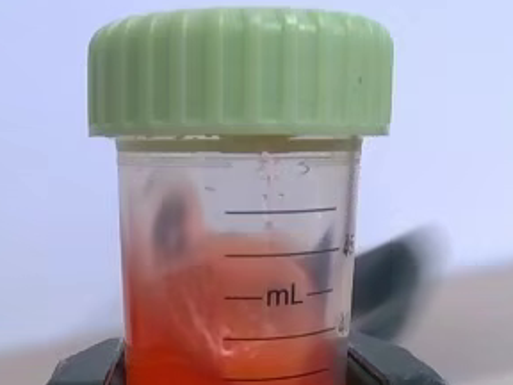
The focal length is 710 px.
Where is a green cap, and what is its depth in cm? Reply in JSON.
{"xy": [200, 72], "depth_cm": 6.7}
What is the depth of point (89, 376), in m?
0.083
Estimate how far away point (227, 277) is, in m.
0.074
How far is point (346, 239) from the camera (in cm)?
7.9
